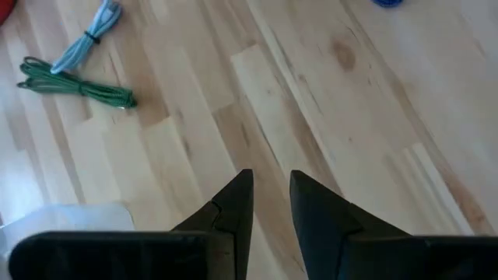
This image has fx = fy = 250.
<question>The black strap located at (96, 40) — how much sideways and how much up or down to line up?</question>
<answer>left: 0.21 m and up: 0.07 m</answer>
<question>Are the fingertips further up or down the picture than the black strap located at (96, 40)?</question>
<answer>down</answer>
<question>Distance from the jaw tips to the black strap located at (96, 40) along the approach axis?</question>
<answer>0.24 m</answer>
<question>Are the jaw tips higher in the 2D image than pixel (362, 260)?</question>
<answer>yes</answer>
